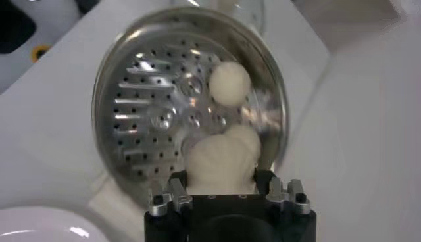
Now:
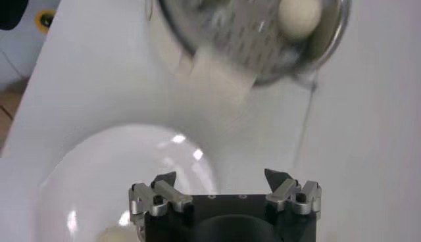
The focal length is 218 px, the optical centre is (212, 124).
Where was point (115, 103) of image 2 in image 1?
[41, 176]
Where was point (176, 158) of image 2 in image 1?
out of view
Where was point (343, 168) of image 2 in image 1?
out of view
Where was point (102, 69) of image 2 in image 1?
[42, 140]
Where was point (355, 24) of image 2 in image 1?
[309, 151]
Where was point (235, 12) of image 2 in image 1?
[173, 134]
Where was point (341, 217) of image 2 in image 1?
out of view
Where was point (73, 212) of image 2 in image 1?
out of view
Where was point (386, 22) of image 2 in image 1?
[331, 161]
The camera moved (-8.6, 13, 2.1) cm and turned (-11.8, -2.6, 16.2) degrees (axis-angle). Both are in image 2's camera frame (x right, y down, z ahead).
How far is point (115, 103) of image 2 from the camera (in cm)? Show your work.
Match in image 1: (41, 176)
Lens distortion: small
Without the rotation = (41, 176) rotated by (11.8, 2.6, -16.2) degrees = (77, 170)
Shift in y = 170 - 103 = 67 px
Pixels from centre = 170 - 124 = 46 px
Depth = (focal length · move down - pixels from centre · move ahead) / shift = (218 · 13 - 46 · 2.1) / 67 = (2834 - 96.6) / 67 = 2737.4 / 67 = 40.9 cm
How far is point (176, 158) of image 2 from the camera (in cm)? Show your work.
Match in image 1: out of view, so can't triangulate
Estimated depth ≈ 43.1 cm
